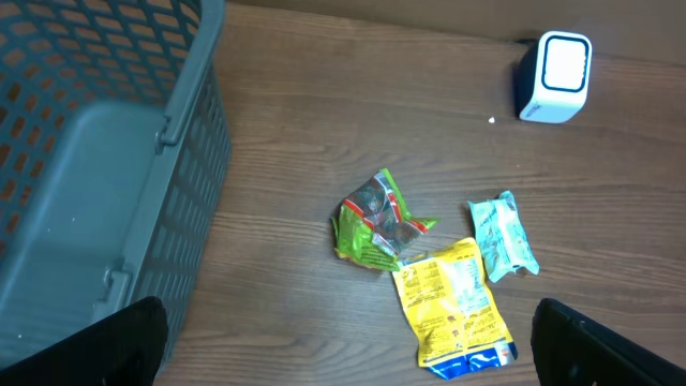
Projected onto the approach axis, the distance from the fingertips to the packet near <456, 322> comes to 28.0 centimetres.
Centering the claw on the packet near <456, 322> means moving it 15.3 centimetres to the right and 29.6 centimetres down.
